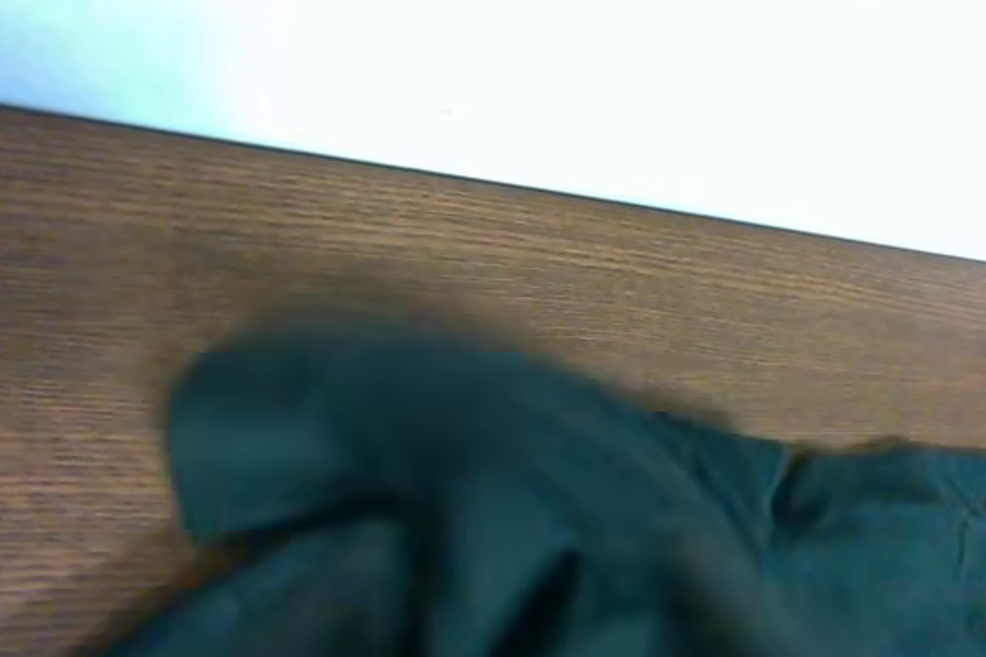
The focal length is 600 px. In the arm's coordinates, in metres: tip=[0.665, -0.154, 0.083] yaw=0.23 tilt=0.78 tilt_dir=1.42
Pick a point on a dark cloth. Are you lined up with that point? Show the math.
Dark cloth: pixel (499, 517)
Where the gripper would land if lowered vertically: (428, 519)
Error right in the image ≈ 0.020 m
Error up in the image ≈ 0.001 m
Image right, in the arm's axes = (cos(yaw), sin(yaw)) = (cos(0.23), sin(0.23)) = (0.974, 0.228)
Image up, in the arm's axes = (-sin(yaw), cos(yaw)) = (-0.228, 0.974)
Move = error right × image right + error up × image up = 0.020 × (0.974, 0.228) + 0.001 × (-0.228, 0.974) = (0.019, 0.006) m
Target = tip + move = (0.665, -0.154) + (0.019, 0.006) = (0.684, -0.148) m
Distance to move = √(0.019² + 0.006²) = 0.01992 m
Lined up (within 0.02 m)? 0.01992 < 0.02, so yes
